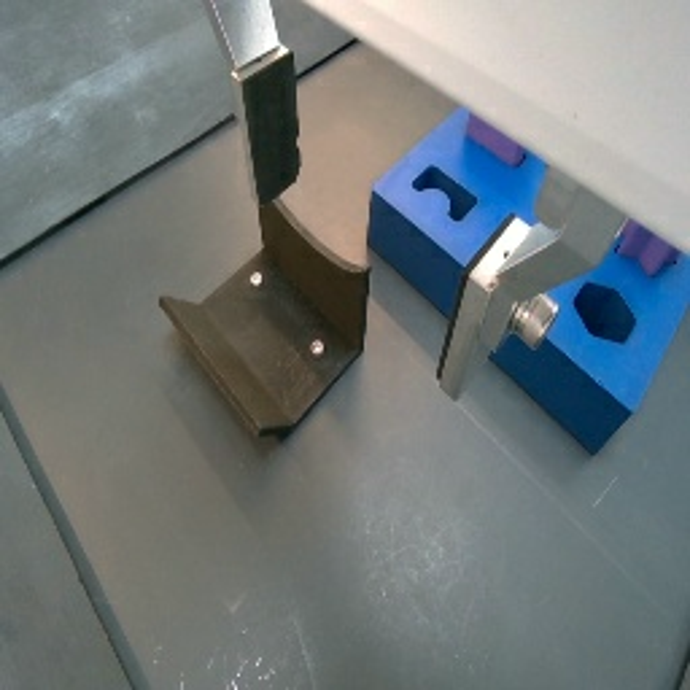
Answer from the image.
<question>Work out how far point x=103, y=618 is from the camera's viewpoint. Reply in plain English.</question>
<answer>In camera coordinates, point x=103, y=618 has a depth of 10.1 inches.</answer>
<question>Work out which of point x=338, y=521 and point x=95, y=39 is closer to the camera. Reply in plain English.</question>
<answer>Weighing point x=338, y=521 against point x=95, y=39 for camera distance, the nearer is point x=338, y=521.</answer>
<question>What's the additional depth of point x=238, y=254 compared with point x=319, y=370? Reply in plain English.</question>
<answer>How much farther point x=238, y=254 is than point x=319, y=370 from the camera: 2.4 inches.</answer>
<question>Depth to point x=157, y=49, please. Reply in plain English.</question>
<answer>The distance from the camera to point x=157, y=49 is 17.2 inches.</answer>
